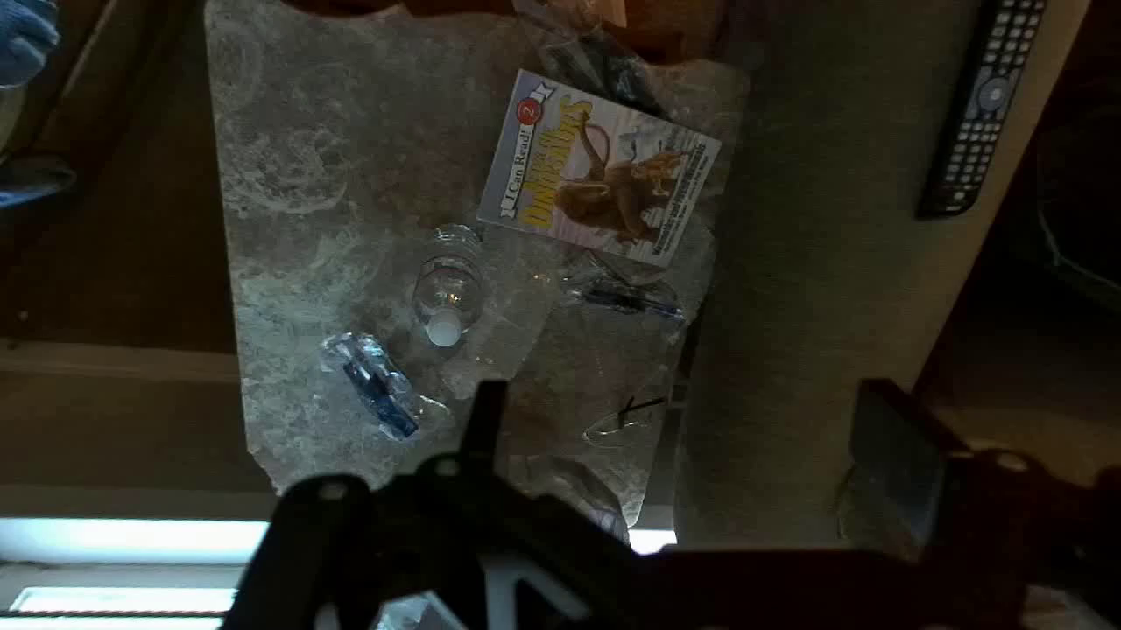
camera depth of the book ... 67cm
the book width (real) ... 15cm
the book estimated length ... 22cm
